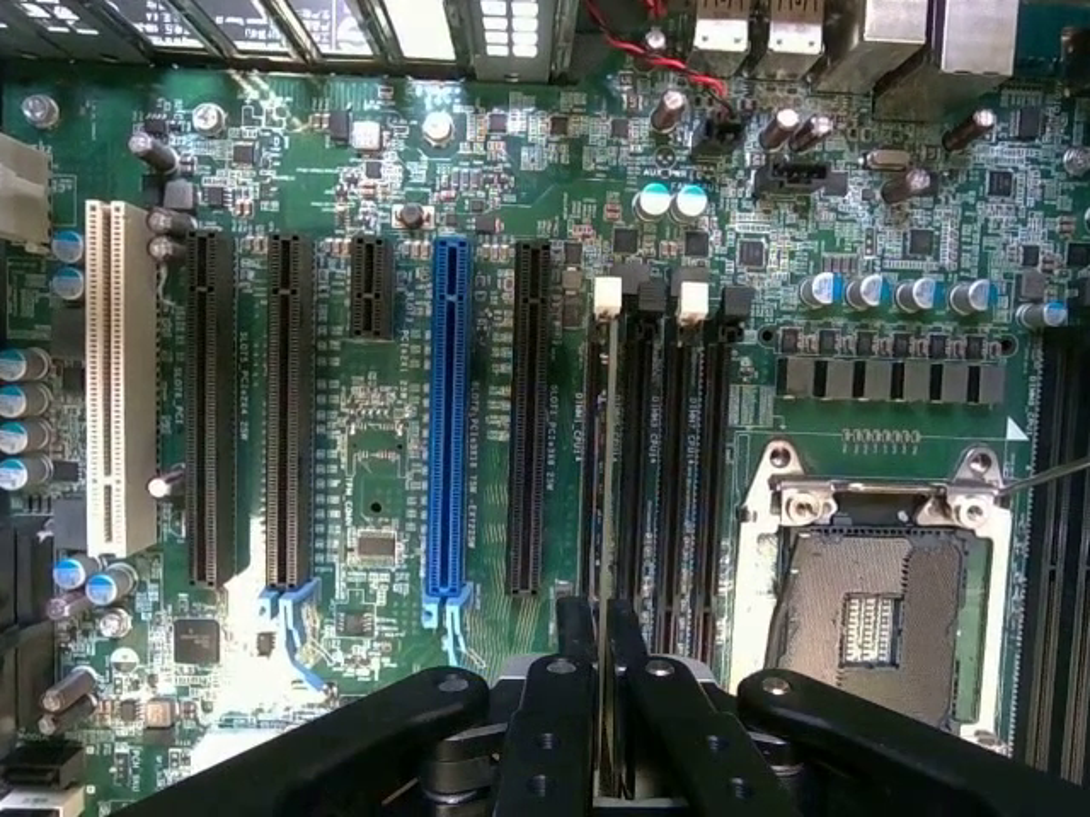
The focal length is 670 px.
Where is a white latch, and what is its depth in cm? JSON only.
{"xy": [608, 302], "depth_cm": 15.8}
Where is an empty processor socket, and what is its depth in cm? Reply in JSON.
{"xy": [869, 596], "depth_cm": 18.2}
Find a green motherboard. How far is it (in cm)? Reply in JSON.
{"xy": [394, 223], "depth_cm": 17.4}
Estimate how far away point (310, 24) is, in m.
0.153
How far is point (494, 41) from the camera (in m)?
0.151
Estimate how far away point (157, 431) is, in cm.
17.3
